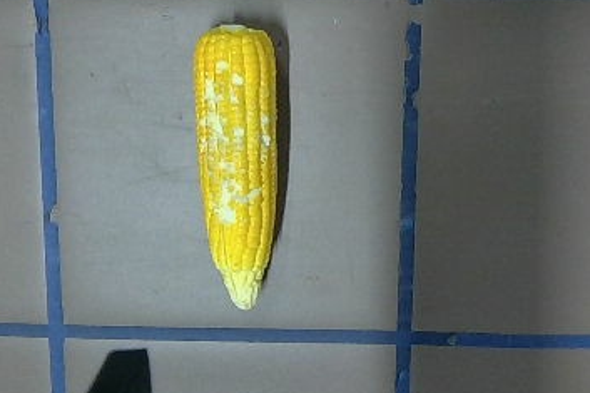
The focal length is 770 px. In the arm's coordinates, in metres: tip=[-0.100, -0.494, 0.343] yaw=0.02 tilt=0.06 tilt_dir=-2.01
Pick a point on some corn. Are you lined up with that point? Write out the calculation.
Corn: at (236, 54)
Spot straight below the gripper: (354, 88)
Gap right in the image: about -0.071 m
Gap up in the image: about 0.027 m
Image right, in the arm's axes = (cos(yaw), sin(yaw)) = (cos(0.02), sin(0.02)) = (1.000, 0.020)
Image up, in the arm's axes = (-sin(yaw), cos(yaw)) = (-0.020, 1.000)
Move = gap right * image right + gap up * image up = -0.071 * (1.000, 0.020) + 0.027 * (-0.020, 1.000) = (-0.072, 0.026) m
Goal = tip + move = (-0.100, -0.494) + (-0.072, 0.026) = (-0.172, -0.468) m
Length of the move = sqrt((-0.072)^2 + 0.026^2) = 0.077 m
Lined up (within 0.02 m)? 0.077 >= 0.02, so no
